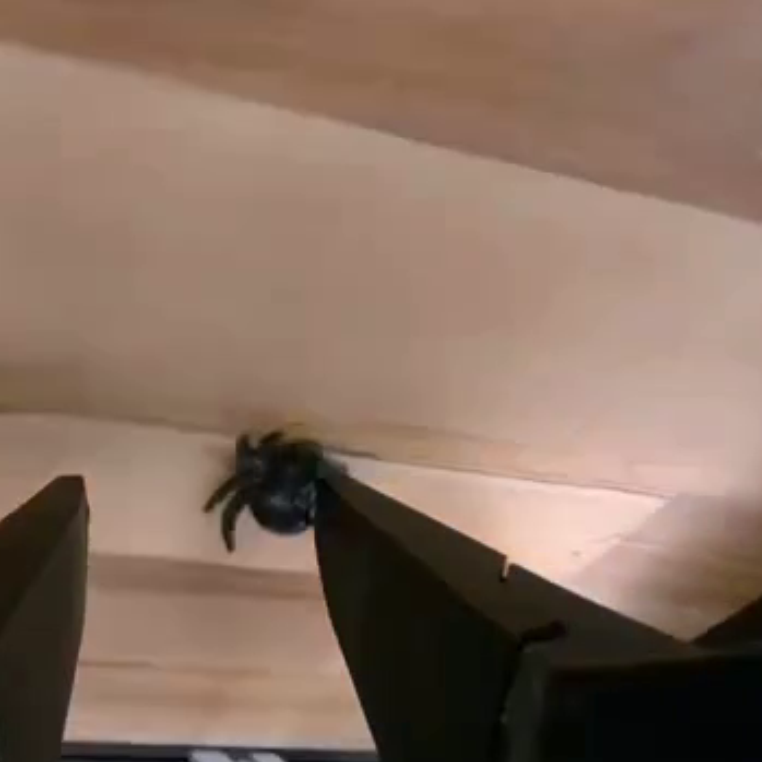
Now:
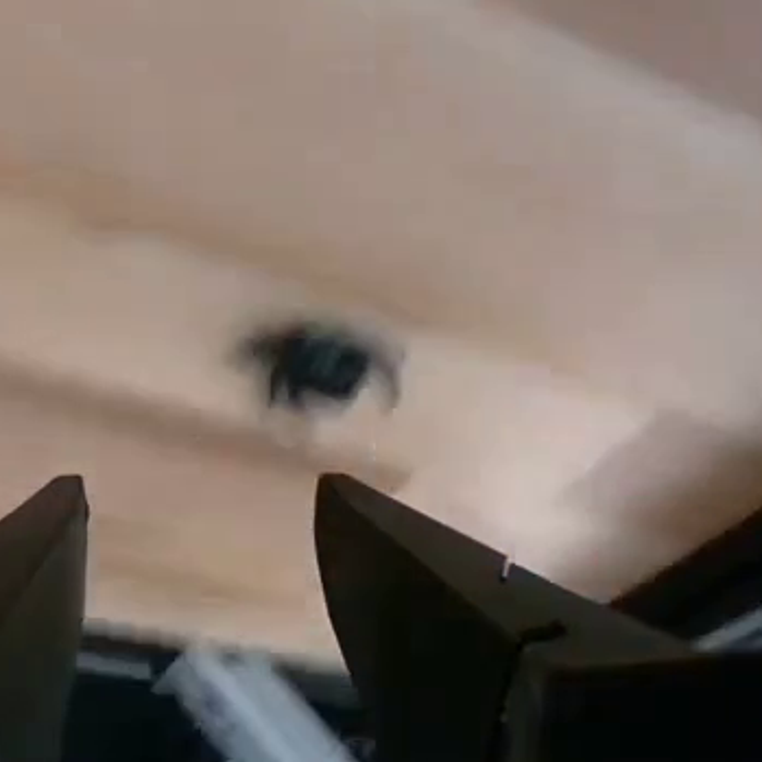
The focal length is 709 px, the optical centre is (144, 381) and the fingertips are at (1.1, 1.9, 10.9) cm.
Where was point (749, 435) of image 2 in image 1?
[754, 498]
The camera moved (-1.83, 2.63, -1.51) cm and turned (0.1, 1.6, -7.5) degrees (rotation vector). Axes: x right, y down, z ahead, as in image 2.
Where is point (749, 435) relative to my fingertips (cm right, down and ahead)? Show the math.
Same point in image 1: (754, 498)
Lens distortion: small
Corrected for the turn = (754, 498) rotated by (-0.1, -1.6, 7.5) degrees = (701, 572)
Parallax in y = 572 - 435 = 137 px
Pixels from centre = 572 - 381 = 191 px
Depth = (focal length × move down - pixels from centre × move ahead) / parallax = (709 × 2.63 - 191 × (-1.51)) / 137 = (1864.67 - (-288.41)) / 137 = 2153.08 / 137 = 15.7 cm
Right of the camera ≈ 13.6 cm
Down from the camera ≈ 1.2 cm
From the fingertips = (right, down, depth) - fingertips = (13.6, 1.2, 15.7) - (1.1, 1.9, 10.9) = (12.5, -0.7, 4.8) cm
Is that point where the fingertips would close? no
